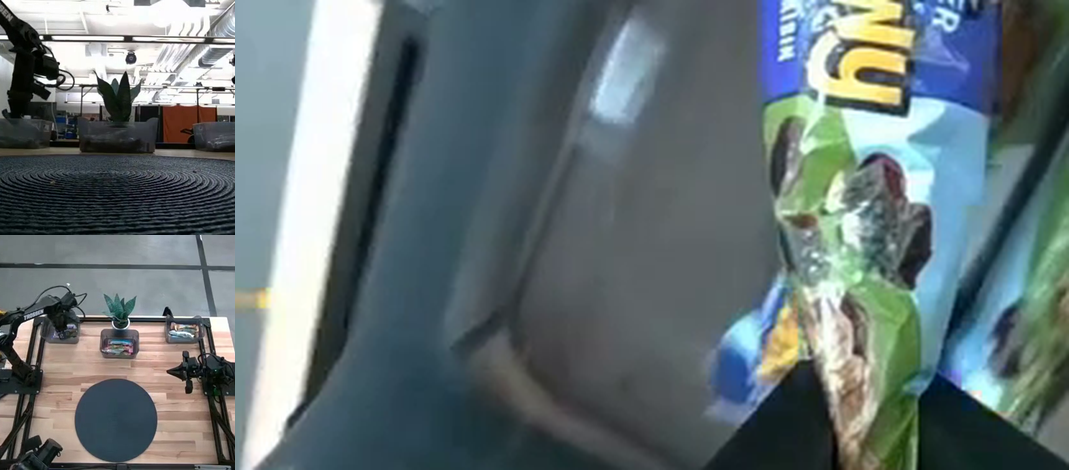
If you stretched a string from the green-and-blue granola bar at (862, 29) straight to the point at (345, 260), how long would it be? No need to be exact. 16 cm
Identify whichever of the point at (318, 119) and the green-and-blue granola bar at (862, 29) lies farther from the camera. the point at (318, 119)
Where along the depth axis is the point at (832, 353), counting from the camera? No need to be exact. 9 cm
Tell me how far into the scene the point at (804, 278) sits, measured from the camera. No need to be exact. 9 cm
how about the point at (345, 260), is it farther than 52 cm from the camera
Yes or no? no
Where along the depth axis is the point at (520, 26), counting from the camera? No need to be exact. 18 cm
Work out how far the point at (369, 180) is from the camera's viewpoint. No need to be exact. 21 cm
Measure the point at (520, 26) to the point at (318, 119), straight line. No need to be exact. 6 cm
